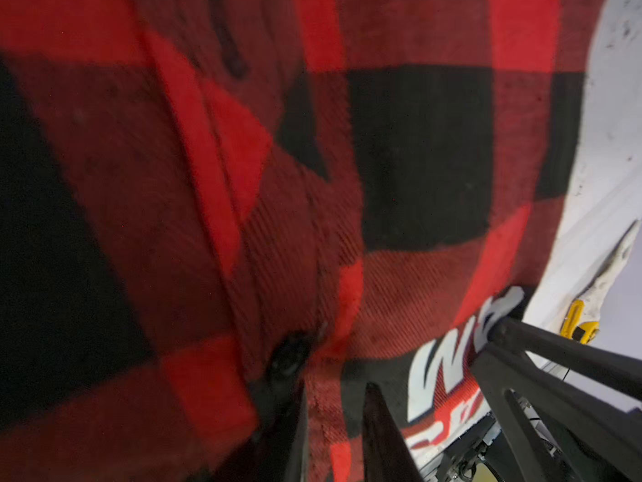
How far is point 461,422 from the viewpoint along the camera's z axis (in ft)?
0.515

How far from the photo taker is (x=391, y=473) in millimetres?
63

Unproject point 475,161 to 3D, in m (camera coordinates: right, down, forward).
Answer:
(0.039, -0.019, 0.075)

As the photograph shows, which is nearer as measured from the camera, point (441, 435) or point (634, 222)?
point (441, 435)

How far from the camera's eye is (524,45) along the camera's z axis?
70 mm

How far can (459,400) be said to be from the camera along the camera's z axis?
0.146 m

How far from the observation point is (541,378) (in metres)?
0.118

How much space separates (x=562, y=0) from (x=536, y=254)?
98 millimetres

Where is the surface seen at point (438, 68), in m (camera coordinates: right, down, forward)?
(0.024, -0.033, 0.059)

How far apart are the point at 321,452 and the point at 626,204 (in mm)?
437

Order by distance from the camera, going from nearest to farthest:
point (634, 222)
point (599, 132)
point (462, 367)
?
point (462, 367)
point (599, 132)
point (634, 222)

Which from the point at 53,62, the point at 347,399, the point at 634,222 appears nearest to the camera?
the point at 53,62

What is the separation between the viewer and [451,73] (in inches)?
2.41

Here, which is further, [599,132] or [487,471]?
[487,471]

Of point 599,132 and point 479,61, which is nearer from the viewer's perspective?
point 479,61

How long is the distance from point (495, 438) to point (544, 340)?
14.47 inches

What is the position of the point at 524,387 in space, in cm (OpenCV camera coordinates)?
(8.3, 5.5, 12.1)

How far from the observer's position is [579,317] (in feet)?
1.264

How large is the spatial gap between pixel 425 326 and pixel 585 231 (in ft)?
1.000

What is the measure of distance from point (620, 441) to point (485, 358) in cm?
4.6

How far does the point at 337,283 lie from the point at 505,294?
0.329 feet

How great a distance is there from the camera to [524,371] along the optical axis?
122 millimetres

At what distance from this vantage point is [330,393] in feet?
0.319
